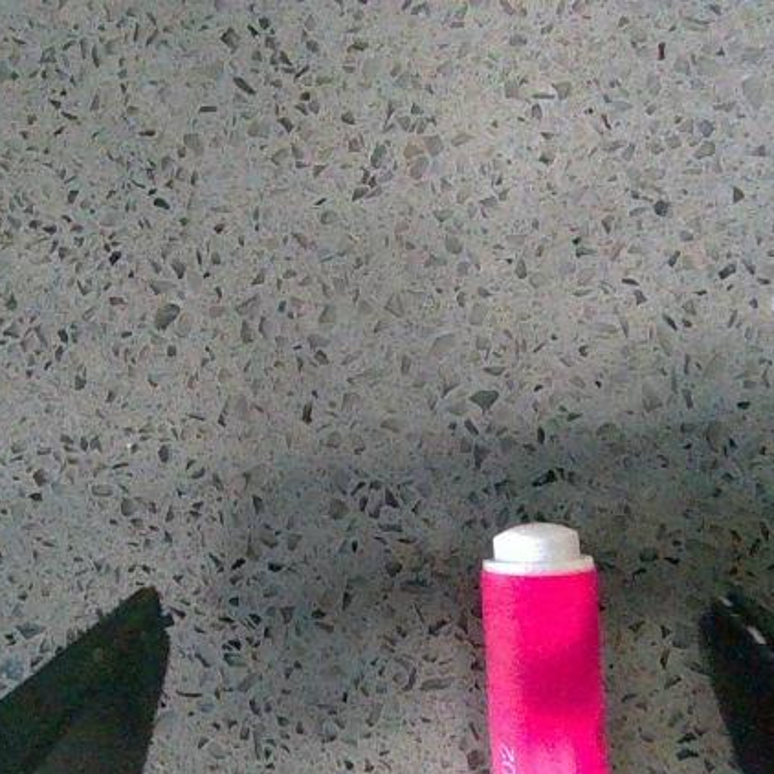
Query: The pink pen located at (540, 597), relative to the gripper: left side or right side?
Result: Right for the pink pen.
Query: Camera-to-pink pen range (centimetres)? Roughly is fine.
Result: Roughly 10 cm.
